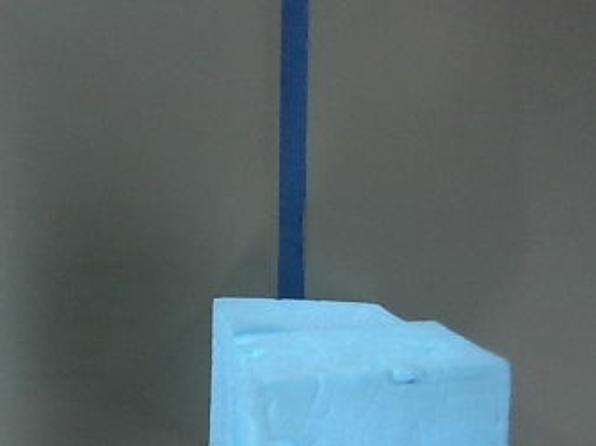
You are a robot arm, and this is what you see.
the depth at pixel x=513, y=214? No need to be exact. It's roughly 32 centimetres from the lens.
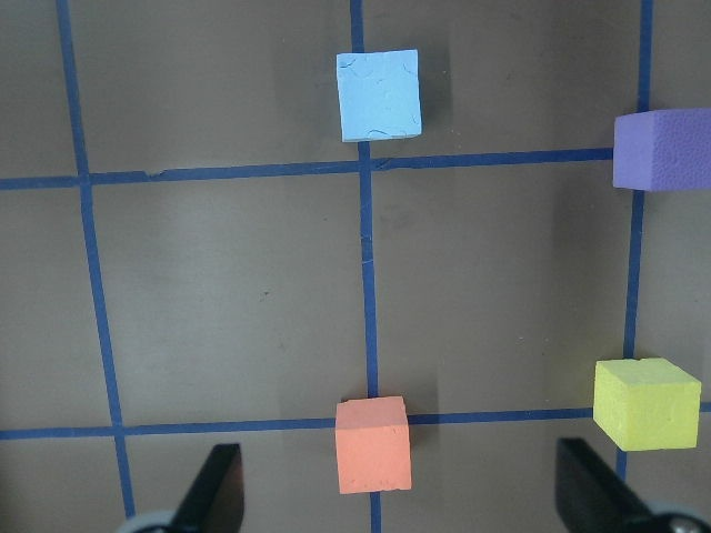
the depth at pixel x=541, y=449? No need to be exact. It's roughly 49 centimetres from the lens.
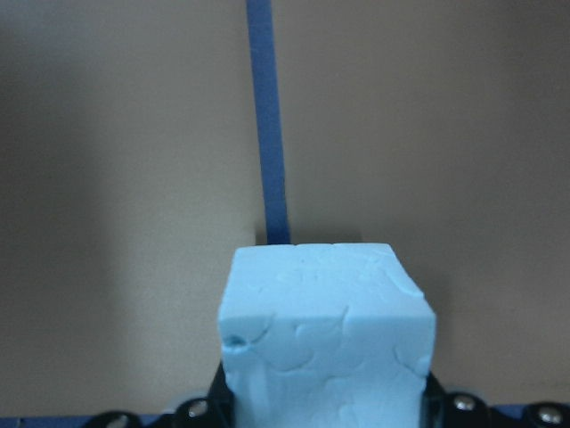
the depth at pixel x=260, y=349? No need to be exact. It's roughly 11 centimetres from the lens.
